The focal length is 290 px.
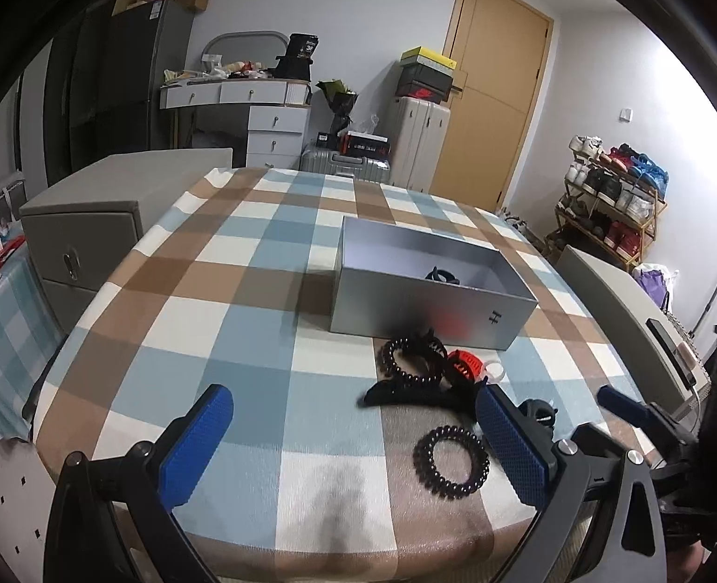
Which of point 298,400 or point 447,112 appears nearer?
point 298,400

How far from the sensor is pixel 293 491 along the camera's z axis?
128mm

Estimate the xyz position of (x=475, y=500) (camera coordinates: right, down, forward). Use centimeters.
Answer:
(7.6, 13.2, 13.6)

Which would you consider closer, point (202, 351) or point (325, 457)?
point (325, 457)

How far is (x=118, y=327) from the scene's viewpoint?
0.181 m

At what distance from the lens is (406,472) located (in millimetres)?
150

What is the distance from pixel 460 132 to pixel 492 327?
2252 millimetres

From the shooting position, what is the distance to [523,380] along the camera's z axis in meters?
0.233

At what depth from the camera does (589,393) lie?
9.04 inches

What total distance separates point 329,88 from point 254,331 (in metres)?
1.847

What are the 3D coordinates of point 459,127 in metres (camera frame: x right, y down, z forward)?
(0.798, -1.308, 1.918)

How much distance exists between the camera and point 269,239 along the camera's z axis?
33.9 centimetres

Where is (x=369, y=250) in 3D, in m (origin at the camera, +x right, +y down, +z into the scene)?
(0.012, -0.043, 0.298)

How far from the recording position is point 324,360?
0.211 meters

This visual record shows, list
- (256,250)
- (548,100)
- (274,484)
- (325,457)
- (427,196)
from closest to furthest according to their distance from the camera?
(274,484), (325,457), (256,250), (427,196), (548,100)

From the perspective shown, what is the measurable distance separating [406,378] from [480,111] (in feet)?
7.901

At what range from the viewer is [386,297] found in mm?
218

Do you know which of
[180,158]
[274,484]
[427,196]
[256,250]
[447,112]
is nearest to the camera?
[274,484]

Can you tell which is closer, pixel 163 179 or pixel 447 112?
pixel 163 179

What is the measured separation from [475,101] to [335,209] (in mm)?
2133

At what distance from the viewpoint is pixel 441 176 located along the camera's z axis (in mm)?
2178

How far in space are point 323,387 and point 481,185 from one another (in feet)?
8.269

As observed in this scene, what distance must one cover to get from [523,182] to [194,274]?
2630mm
